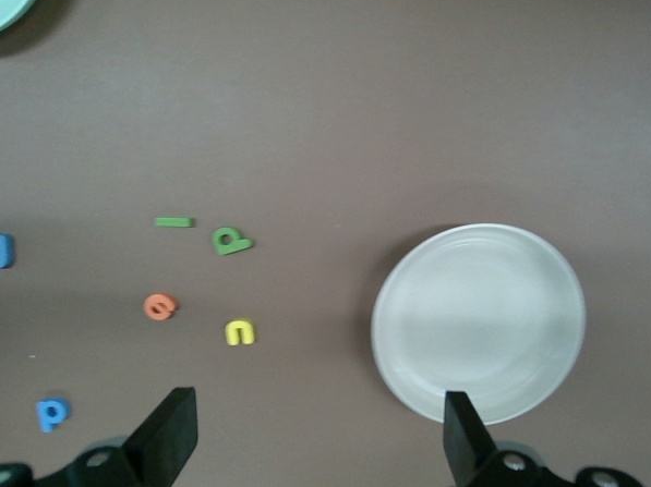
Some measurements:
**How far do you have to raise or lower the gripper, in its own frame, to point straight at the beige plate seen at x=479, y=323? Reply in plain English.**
The up/down offset of the beige plate seen at x=479, y=323 from the tool axis, in the tool frame, is 0.043 m down.

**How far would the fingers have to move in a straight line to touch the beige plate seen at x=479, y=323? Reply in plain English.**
Straight-line range from the fingertips to the beige plate seen at x=479, y=323: 0.280 m.

